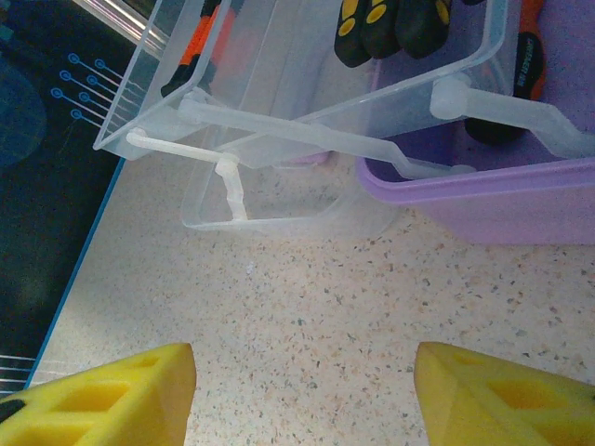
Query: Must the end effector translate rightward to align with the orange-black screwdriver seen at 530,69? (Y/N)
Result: Y.
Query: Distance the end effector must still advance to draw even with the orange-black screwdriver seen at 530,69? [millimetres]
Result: 103 mm.
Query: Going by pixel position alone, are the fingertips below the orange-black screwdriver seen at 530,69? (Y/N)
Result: Y.
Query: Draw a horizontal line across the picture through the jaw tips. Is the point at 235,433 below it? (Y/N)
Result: Y.
